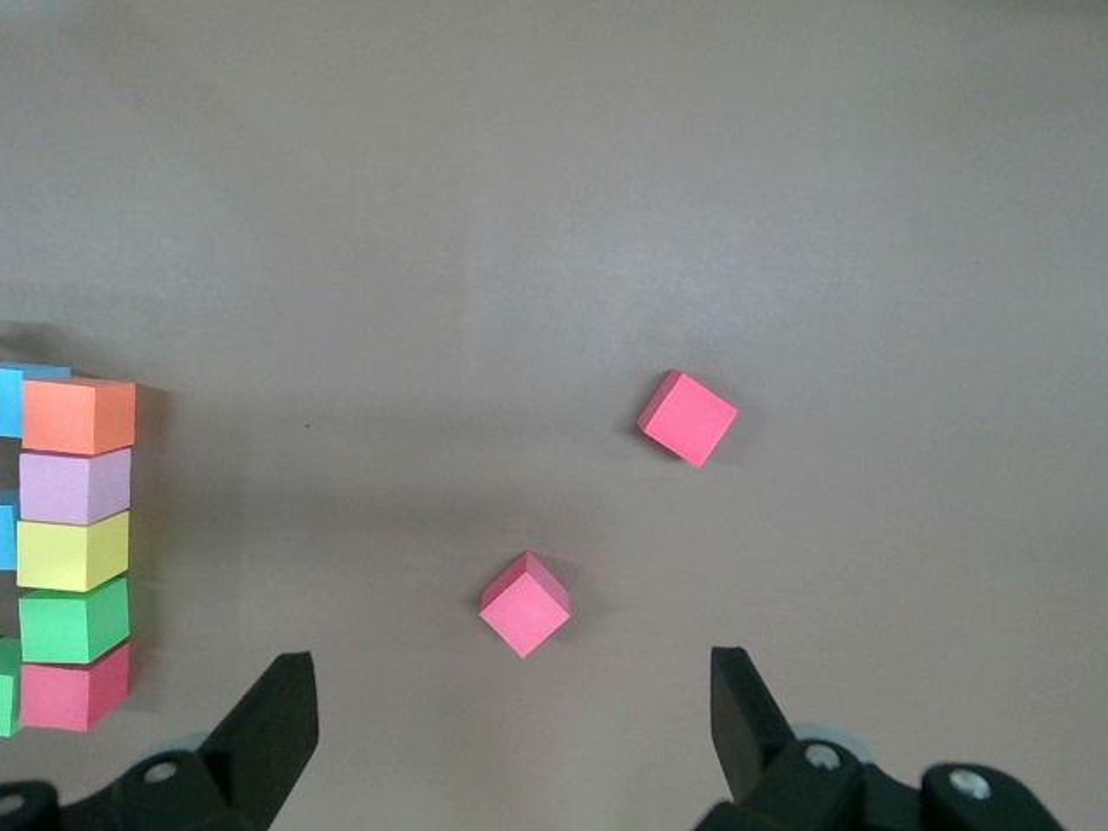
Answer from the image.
the light blue block located at (12, 373) z distance from camera - 0.571 m
width of the yellow block located at (66, 558) - 0.059 m
